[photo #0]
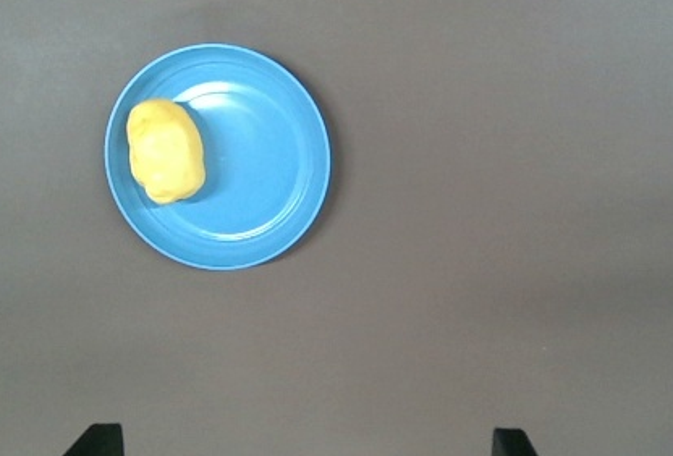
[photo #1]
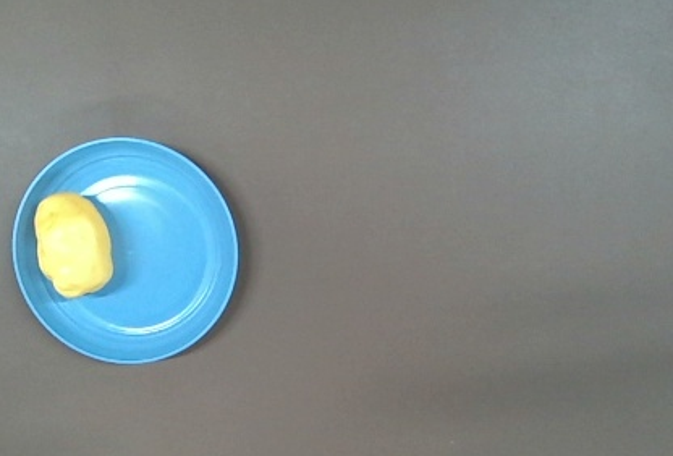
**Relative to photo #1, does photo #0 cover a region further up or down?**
down

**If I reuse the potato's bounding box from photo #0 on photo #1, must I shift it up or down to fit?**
down

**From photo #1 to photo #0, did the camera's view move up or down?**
down

